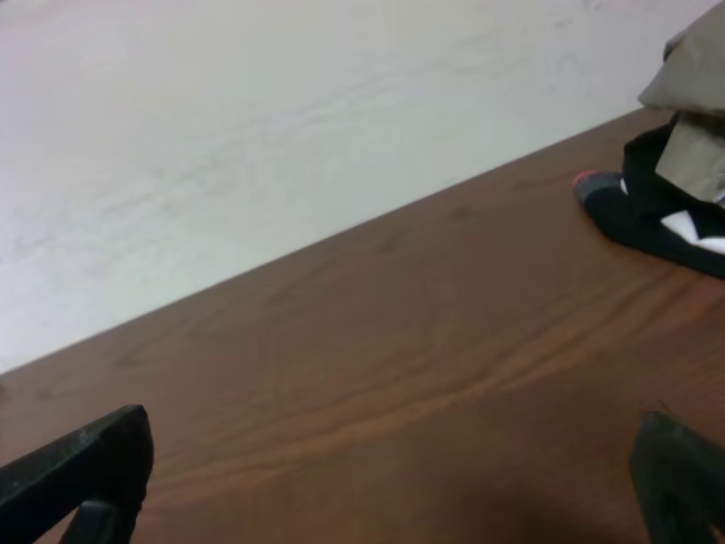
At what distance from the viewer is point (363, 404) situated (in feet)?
1.154

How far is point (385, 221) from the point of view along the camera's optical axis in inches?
23.35

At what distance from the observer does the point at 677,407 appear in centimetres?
24.9

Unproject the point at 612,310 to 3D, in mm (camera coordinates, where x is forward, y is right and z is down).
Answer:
(324, 171, 26)

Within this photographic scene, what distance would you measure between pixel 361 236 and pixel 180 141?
22.9cm

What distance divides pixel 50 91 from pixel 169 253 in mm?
211

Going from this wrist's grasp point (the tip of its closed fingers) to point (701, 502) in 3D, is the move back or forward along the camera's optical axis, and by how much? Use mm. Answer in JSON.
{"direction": "back", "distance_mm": 22}

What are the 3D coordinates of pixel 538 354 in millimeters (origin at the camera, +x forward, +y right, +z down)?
(320, 118, 55)

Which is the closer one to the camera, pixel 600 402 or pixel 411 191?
pixel 600 402

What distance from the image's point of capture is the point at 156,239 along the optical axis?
2.016 feet

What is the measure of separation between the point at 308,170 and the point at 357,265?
134 millimetres

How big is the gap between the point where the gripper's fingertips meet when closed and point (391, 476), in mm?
215

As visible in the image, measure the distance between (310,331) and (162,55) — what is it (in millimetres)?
327

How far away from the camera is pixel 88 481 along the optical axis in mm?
79

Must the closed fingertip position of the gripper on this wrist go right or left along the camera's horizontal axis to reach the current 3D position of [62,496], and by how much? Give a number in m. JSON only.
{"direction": "left", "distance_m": 0.049}

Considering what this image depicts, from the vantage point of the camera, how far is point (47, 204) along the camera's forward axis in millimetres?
590

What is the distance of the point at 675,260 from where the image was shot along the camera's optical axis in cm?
33.2

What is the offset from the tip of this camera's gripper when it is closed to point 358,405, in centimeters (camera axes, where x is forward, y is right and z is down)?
(25.8, -0.8, 6.1)

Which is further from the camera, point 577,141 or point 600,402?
point 577,141

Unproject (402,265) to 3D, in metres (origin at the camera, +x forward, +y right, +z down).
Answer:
(0.490, 0.041, -0.007)

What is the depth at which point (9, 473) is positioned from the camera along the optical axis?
69 millimetres

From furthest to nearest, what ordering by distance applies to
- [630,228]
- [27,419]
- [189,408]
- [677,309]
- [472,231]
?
[27,419], [472,231], [189,408], [630,228], [677,309]

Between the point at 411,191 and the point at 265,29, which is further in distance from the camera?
the point at 411,191

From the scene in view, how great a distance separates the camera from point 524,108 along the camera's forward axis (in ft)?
1.800

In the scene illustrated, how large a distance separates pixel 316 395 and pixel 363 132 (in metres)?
0.311

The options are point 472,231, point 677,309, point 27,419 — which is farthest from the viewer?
point 27,419
